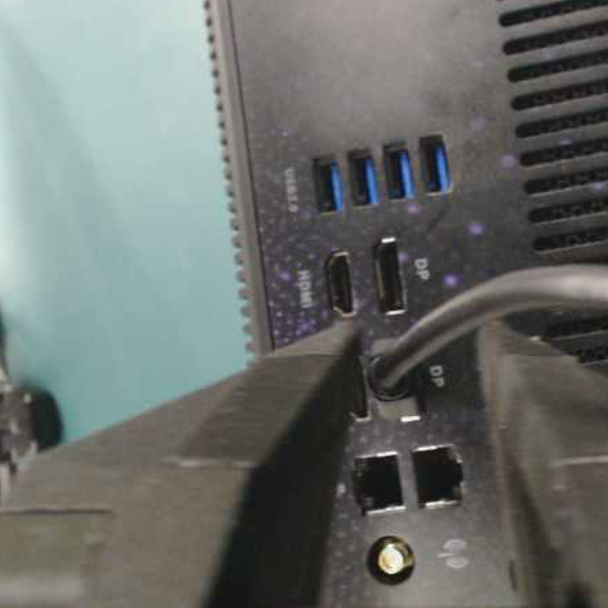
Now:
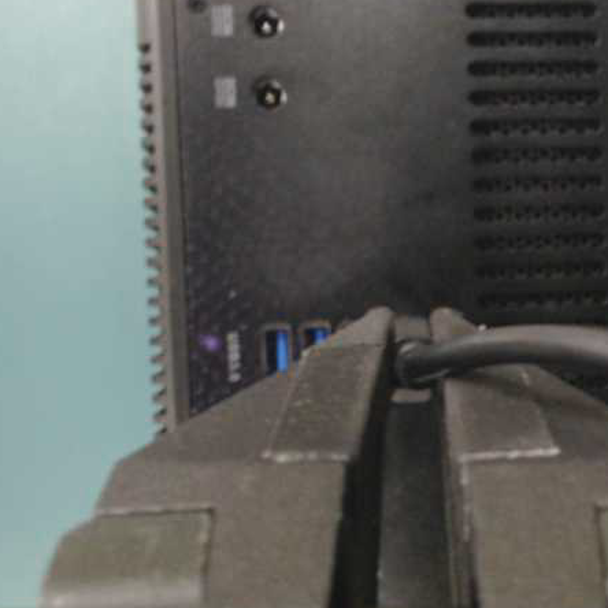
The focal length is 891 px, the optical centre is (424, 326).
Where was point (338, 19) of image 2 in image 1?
out of view
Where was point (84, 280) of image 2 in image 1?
hidden
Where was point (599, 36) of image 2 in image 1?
out of view
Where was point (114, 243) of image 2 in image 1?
hidden
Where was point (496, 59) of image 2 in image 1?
out of view
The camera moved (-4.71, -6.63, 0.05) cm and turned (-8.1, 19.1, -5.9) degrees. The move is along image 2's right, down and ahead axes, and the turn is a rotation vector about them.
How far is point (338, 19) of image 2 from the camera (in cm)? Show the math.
In image 1: out of view, so can't triangulate
Depth by eye ≈ 19.3 cm
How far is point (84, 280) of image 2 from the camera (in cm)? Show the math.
In image 1: hidden, so can't triangulate
Depth by eye ≈ 30.4 cm
